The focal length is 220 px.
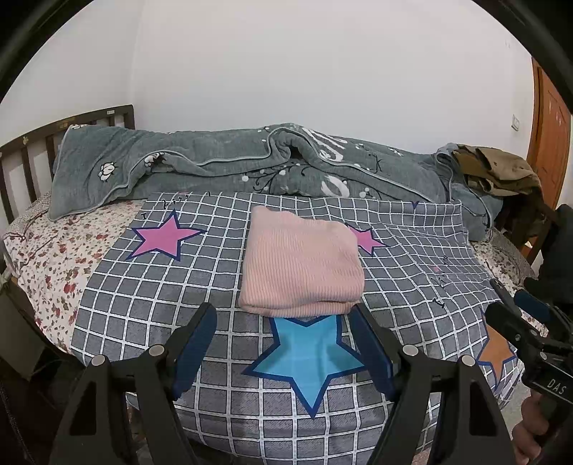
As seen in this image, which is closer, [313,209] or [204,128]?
[313,209]

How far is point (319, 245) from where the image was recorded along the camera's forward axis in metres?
0.365

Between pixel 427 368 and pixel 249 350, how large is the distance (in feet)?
0.808

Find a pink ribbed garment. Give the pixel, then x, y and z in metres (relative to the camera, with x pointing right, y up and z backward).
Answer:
(299,263), at (0.025, -0.021, -0.317)

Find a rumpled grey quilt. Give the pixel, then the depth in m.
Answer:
[229,165], 0.600 m

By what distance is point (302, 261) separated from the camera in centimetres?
32.1

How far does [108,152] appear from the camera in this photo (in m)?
0.538

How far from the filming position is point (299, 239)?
0.374m

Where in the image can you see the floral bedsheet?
(53, 258)

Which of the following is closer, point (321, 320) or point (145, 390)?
point (145, 390)

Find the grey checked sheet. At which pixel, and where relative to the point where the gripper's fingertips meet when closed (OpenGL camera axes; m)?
(150, 307), offset (-0.205, -0.056, -0.158)

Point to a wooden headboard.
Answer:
(28, 173)

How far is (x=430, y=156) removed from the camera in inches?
32.09

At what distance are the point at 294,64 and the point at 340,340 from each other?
3.380 ft

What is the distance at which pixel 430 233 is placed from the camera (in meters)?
0.592

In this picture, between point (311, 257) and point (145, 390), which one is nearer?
point (145, 390)

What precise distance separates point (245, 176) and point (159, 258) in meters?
0.359

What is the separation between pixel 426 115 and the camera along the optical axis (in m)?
0.754

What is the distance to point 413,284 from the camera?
1.253 feet

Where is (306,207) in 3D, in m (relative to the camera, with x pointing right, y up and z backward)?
(0.065, 0.115, -0.602)

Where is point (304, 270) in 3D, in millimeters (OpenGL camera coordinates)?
(31, -31, -304)

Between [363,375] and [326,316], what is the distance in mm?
105
